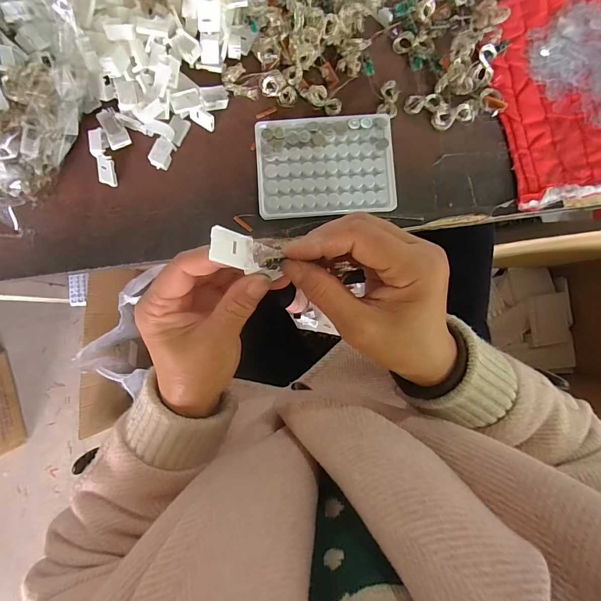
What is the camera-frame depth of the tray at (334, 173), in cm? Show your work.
Edges: (256, 169), (395, 169)
Physical size parallel to the image plane: about 13.4 cm
Apparent size = 395 - 256 = 139 px
Focal length: about 360 px
Depth = focal length * physical size / apparent size = 360 * 13.4 / 139 = 34.7 cm
